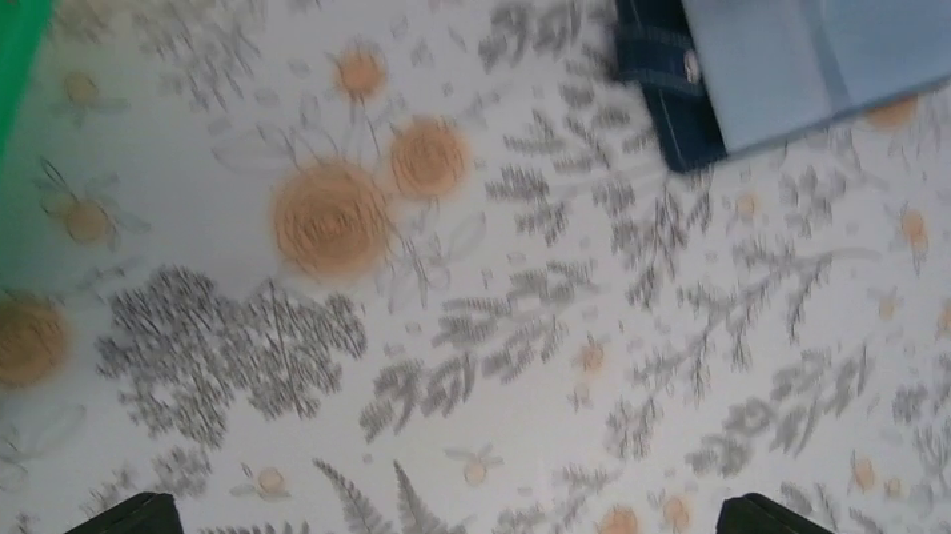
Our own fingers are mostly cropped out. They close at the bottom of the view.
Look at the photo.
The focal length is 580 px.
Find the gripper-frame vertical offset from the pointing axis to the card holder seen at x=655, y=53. Move 0.071m up.
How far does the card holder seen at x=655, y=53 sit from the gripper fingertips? Estimated at 0.199m.
